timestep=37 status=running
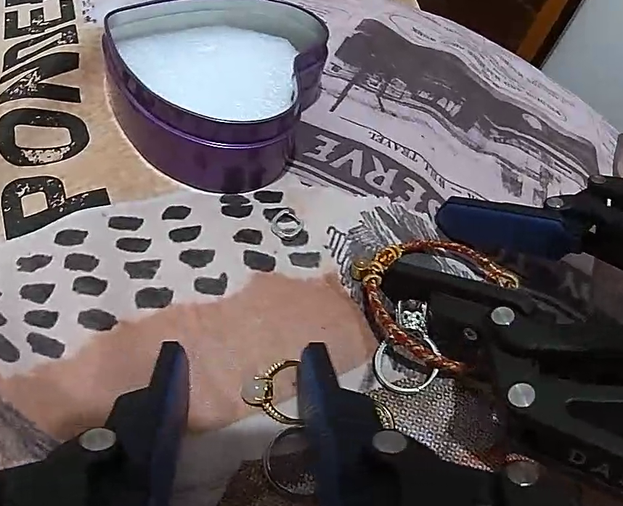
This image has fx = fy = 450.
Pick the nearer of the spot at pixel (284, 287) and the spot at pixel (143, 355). The spot at pixel (143, 355).
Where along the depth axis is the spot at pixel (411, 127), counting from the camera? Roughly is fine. 20 cm.
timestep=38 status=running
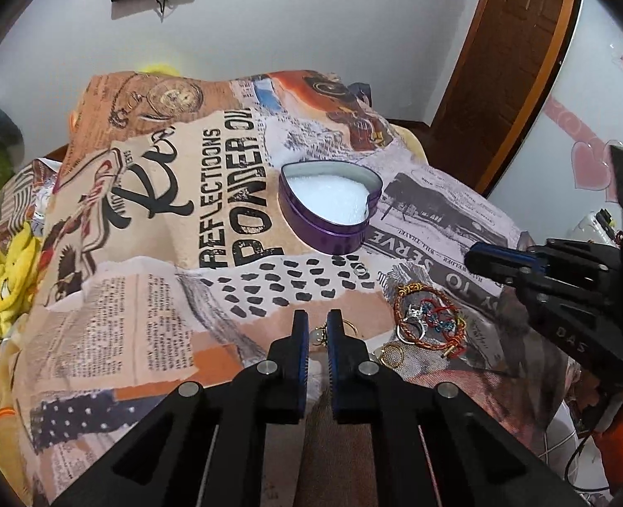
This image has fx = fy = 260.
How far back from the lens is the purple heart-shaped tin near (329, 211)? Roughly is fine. 22 cm.
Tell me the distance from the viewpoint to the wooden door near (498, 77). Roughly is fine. 110 cm.
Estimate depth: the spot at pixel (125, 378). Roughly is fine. 10 cm.
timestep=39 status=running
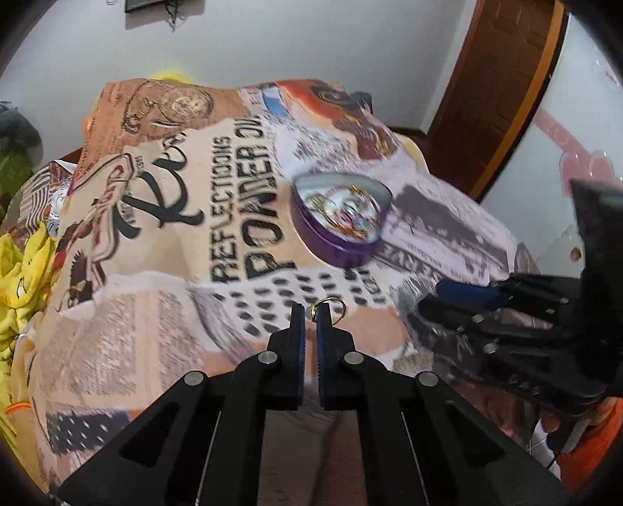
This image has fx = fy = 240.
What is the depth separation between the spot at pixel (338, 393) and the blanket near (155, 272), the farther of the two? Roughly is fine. 8 cm.
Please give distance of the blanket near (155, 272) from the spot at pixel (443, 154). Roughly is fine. 222 cm.
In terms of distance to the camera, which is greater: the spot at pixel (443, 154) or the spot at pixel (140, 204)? The spot at pixel (443, 154).
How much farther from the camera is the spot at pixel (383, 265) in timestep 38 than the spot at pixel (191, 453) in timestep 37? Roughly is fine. 11 cm.
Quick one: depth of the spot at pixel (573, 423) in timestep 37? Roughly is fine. 8 cm.
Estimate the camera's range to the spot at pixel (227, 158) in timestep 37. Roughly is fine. 15 cm.
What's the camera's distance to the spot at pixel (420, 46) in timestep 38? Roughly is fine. 126 cm.
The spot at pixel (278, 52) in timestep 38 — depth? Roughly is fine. 106 cm.
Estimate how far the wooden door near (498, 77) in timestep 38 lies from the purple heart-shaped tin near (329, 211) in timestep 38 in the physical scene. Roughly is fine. 197 cm.
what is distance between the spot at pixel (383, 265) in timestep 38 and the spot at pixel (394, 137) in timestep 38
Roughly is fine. 32 cm.
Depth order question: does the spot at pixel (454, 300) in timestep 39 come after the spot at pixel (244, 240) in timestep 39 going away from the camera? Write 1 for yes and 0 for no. 0
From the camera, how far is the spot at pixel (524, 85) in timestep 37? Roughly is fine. 26 cm.
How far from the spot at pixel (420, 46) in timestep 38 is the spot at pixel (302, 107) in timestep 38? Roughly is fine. 157 cm.
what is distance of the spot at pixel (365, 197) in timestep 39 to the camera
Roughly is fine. 23 cm.
